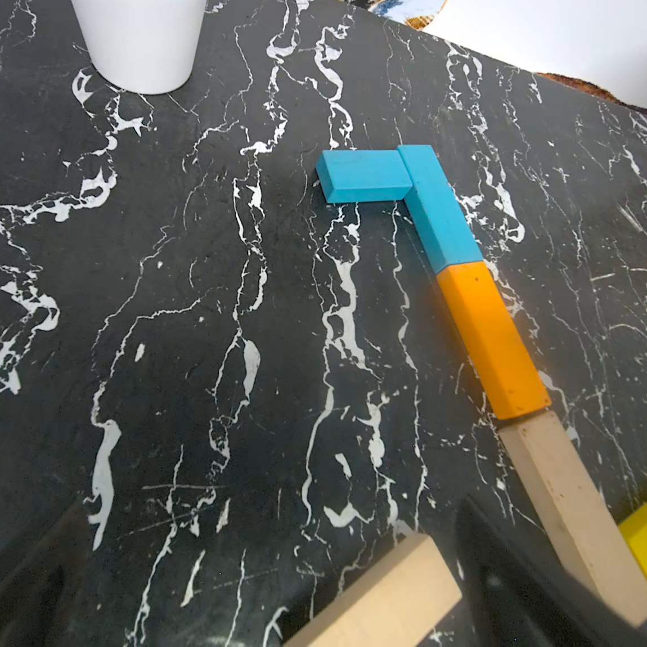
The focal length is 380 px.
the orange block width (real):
0.031 m.
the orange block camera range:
0.209 m.
